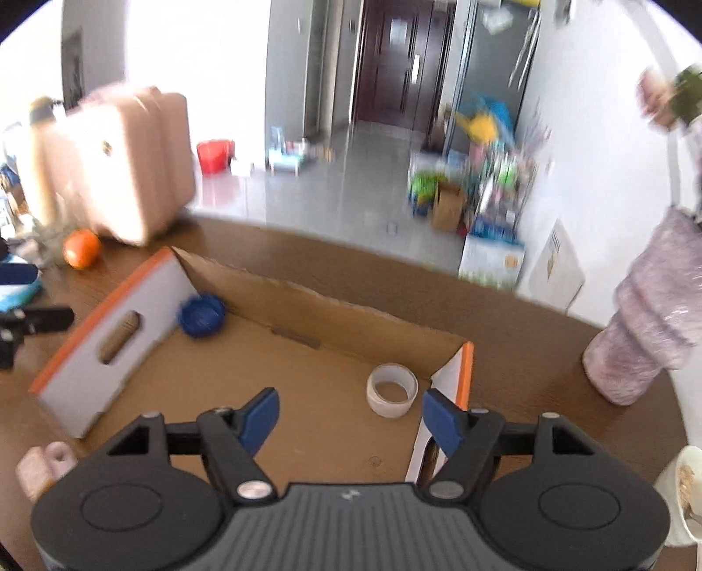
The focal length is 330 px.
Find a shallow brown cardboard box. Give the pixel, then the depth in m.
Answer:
(307, 395), 0.291 m

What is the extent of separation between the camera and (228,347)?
31.9 cm

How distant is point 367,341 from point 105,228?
466 millimetres

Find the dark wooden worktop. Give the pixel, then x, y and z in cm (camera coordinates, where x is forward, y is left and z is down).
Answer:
(527,334), at (37.9, -22.5, 2.2)

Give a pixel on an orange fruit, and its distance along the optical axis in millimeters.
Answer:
(81, 248), 364 millimeters

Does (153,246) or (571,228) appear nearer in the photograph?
(153,246)

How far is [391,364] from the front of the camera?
313mm

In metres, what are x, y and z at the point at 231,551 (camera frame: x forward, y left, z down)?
(0.038, 0.019, 0.036)

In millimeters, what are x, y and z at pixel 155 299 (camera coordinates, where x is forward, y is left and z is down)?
(302, 210, -19)

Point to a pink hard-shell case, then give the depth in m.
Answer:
[127,163], 0.319 m

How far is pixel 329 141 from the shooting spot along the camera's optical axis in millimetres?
3281

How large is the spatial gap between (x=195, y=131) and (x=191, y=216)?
2.672m

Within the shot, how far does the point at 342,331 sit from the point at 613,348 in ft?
1.056

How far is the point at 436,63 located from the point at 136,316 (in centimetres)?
444.7

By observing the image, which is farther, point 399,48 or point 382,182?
point 399,48

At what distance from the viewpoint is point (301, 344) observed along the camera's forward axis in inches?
13.06

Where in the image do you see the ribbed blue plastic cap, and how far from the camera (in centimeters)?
(202, 314), 32.5 centimeters

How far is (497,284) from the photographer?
1.458 m

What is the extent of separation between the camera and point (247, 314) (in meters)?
0.343

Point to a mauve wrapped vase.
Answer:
[650, 325]

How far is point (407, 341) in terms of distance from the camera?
29.0 centimetres

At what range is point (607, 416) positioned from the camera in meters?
0.296

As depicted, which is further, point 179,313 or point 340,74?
point 340,74
